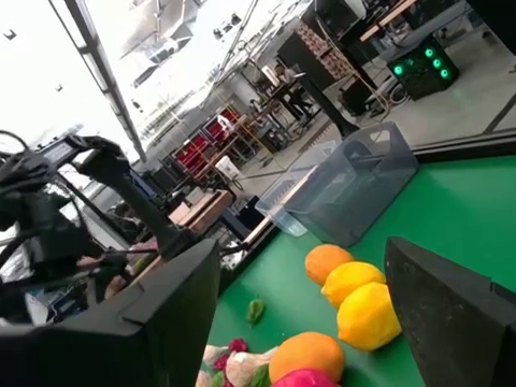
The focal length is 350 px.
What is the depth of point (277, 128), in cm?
493.7
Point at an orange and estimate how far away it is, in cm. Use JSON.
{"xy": [329, 256], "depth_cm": 44.3}
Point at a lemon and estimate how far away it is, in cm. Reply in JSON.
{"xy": [370, 328], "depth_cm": 30.8}
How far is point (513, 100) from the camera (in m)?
2.14
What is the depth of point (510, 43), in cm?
268.9
